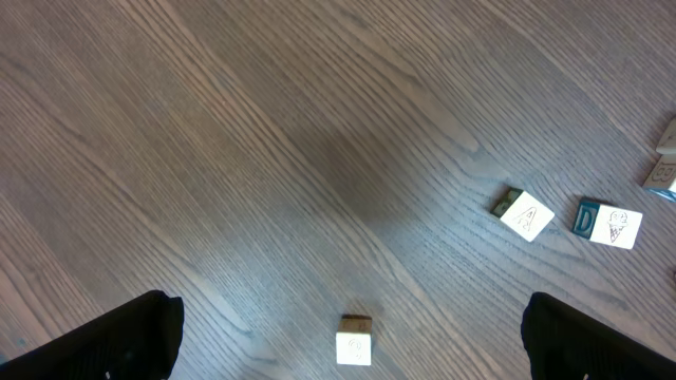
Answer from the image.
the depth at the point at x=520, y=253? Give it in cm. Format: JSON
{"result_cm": 30.0}
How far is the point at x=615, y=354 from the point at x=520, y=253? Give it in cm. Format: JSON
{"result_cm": 26.2}
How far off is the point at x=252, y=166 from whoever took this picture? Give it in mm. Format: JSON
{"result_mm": 330}
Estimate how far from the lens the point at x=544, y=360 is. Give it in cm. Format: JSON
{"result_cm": 8.3}
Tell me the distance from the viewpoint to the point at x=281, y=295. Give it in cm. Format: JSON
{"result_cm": 33.8}
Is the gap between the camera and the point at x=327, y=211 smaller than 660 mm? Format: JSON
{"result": true}
